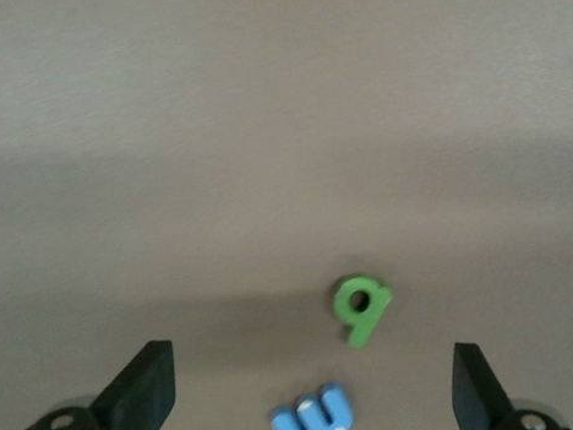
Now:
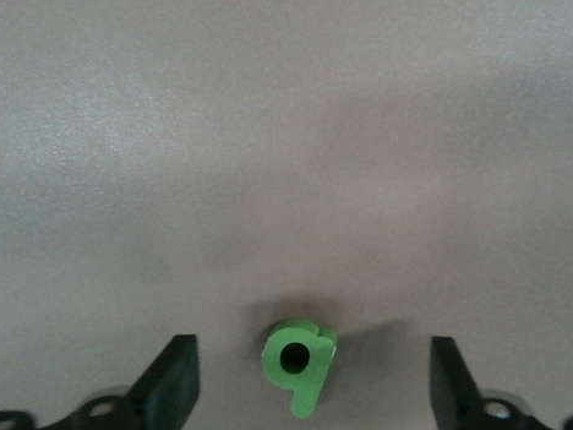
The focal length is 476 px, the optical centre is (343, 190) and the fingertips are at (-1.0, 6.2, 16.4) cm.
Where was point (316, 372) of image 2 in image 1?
[373, 314]
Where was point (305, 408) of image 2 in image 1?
[360, 340]
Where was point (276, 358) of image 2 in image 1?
[345, 299]
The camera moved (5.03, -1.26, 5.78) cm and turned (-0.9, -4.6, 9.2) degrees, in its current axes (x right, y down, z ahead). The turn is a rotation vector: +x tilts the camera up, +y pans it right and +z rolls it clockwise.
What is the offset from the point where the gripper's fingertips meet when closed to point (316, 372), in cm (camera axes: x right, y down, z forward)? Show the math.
Same point in image 1: (373, 314)
Lens distortion: small
Without the rotation = (373, 314) rotated by (0.9, 4.6, -9.2) degrees = (430, 298)
Parallax in x = 430 - 316 = 114 px
Pixels from centre = 430 - 343 = 87 px
Depth = (focal length · move right - pixels from centre · move ahead) / parallax = (476 · 5.03 - 87 · 5.78) / 114 = (2394.28 - 502.86) / 114 = 1891.42 / 114 = 16.6 cm
Right of the camera = (x - centre x) · depth / focal length = (316 - 343) · 16.6 / 476 = -0.9 cm
Down from the camera = (y - centre y) · depth / focal length = (372 - 190) · 16.6 / 476 = 6.3 cm
Offset = (right, down, depth) - fingertips = (-0.9, 6.3, 16.6) - (-1.0, 6.2, 16.4) = (0.1, 0.1, 0.2) cm
Would closing now pinch that exact spot? yes
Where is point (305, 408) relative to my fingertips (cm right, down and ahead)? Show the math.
Same point in image 1: (360, 340)
Lens distortion: small
Without the rotation = (360, 340) rotated by (0.9, 4.6, -9.2) degrees = (421, 325)
Parallax in x = 421 - 305 = 116 px
Pixels from centre = 421 - 343 = 78 px
Depth = (focal length · move right - pixels from centre · move ahead) / parallax = (476 · 5.03 - 78 · 5.78) / 116 = (2394.28 - 450.84) / 116 = 1943.44 / 116 = 16.8 cm
Right of the camera = (x - centre x) · depth / focal length = (305 - 343) · 16.8 / 476 = -1.3 cm
Down from the camera = (y - centre y) · depth / focal length = (408 - 190) · 16.8 / 476 = 7.7 cm
Offset = (right, down, depth) - fingertips = (-1.3, 7.7, 16.8) - (-1.0, 6.2, 16.4) = (-0.3, 1.5, 0.4) cm
Would closing now pinch that exact spot? maybe
